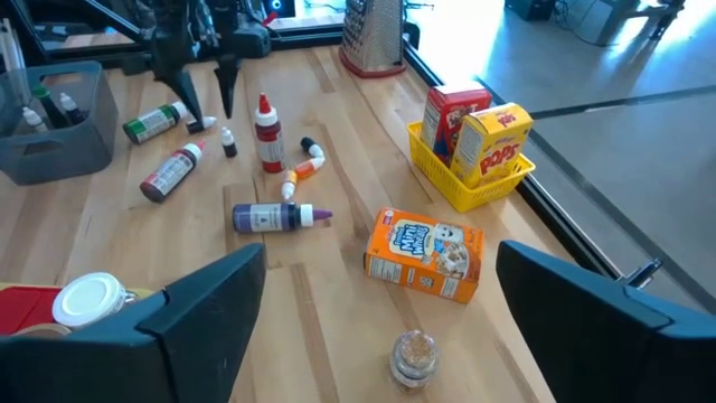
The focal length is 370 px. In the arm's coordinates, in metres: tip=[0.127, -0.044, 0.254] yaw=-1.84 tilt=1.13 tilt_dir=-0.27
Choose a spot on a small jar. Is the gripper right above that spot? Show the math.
Small jar: at (414, 356)
Going straight down, the gripper lands: below the picture
Error right in the picture ≈ 0.036 m
Error up in the picture ≈ 0.054 m
Picture right, in the arm's axes = (cos(yaw), sin(yaw)) = (cos(-1.84), sin(-1.84)) = (-0.266, -0.964)
Picture up, in the arm's axes = (-sin(yaw), cos(yaw)) = (0.964, -0.266)
Move = error right × picture right + error up × picture up = 0.036 × (-0.266, -0.964) + 0.054 × (0.964, -0.266) = (0.042, -0.049) m
New position = tip + move = (0.127, -0.044) + (0.042, -0.049) = (0.169, -0.093) m
Length of the move = √(0.042² + (-0.049)²) = 0.065 m
Lined up (within 0.02 m)? 0.065 ≥ 0.02, so no
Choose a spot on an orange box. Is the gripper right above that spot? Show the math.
Orange box: at (423, 253)
Going straight down, the gripper lands: below the picture
Error right in the picture ≈ 0.059 m
Error up in the picture ≈ 0.167 m
Picture right, in the arm's axes = (cos(yaw), sin(yaw)) = (cos(-1.84), sin(-1.84)) = (-0.266, -0.964)
Picture up, in the arm's axes = (-sin(yaw), cos(yaw)) = (0.964, -0.266)
Move = error right × picture right + error up × picture up = 0.059 × (-0.266, -0.964) + 0.167 × (0.964, -0.266) = (0.145, -0.101) m
New position = tip + move = (0.127, -0.044) + (0.145, -0.101) = (0.272, -0.145) m
Length of the move = √(0.145² + (-0.101)²) = 0.177 m
Lined up (within 0.02 m)? 0.177 ≥ 0.02, so no
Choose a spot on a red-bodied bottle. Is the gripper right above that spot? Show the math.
Red-bodied bottle: at (272, 156)
Going straight down, the gripper lands: below the picture
Error right in the picture ≈ -0.129 m
Error up in the picture ≈ 0.334 m
Picture right, in the arm's axes = (cos(yaw), sin(yaw)) = (cos(-1.84), sin(-1.84)) = (-0.266, -0.964)
Picture up, in the arm's axes = (-sin(yaw), cos(yaw)) = (0.964, -0.266)
Move = error right × picture right + error up × picture up = -0.129 × (-0.266, -0.964) + 0.334 × (0.964, -0.266) = (0.356, 0.036) m
New position = tip + move = (0.127, -0.044) + (0.356, 0.036) = (0.483, -0.008) m
Length of the move = √(0.356² + 0.036²) = 0.358 m
Lined up (within 0.02 m)? 0.358 ≥ 0.02, so no
